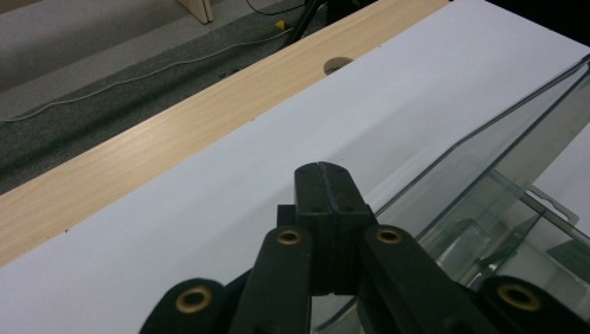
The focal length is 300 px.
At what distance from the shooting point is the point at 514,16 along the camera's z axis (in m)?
0.424

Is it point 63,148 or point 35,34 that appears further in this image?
point 35,34

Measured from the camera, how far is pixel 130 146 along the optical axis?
0.334 metres

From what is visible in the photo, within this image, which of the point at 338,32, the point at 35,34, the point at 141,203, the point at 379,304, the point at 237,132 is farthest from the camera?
the point at 35,34

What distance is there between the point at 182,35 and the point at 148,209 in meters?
1.411

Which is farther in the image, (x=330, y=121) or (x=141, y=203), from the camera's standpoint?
(x=330, y=121)

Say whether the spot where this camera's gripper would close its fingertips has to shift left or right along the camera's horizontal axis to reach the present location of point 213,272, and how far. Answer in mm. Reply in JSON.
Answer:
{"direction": "left", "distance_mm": 75}

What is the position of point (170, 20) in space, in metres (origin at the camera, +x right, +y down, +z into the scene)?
(-0.627, -0.739, 1.510)

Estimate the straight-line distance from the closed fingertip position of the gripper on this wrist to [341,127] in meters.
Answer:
0.213

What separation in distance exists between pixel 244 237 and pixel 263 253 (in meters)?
0.197

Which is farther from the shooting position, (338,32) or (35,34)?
(35,34)

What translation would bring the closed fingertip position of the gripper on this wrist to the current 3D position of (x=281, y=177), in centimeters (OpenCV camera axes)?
(-2.2, 0.2, 17.3)

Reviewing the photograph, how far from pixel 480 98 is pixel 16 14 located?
2179mm

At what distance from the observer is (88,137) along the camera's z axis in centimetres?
113.4

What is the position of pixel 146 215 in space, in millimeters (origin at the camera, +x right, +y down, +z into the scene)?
(-132, 43, 268)

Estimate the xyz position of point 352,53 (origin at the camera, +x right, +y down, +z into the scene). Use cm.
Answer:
(7.8, -15.4, 40.9)

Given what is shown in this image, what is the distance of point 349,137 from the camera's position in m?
0.310

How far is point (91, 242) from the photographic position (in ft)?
0.836

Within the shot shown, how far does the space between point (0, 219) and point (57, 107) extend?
1.182m

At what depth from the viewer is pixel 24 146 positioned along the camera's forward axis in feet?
3.658

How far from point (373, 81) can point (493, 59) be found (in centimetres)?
15.8

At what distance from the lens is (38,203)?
0.297 metres

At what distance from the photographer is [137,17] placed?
153.0cm

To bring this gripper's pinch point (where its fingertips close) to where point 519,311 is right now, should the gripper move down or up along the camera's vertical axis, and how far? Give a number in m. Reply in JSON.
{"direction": "down", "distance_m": 0.018}

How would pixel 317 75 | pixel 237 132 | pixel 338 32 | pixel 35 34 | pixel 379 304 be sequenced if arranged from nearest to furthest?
pixel 379 304
pixel 237 132
pixel 317 75
pixel 338 32
pixel 35 34

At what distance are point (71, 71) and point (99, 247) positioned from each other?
1.434m

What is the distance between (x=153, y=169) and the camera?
31.8 cm
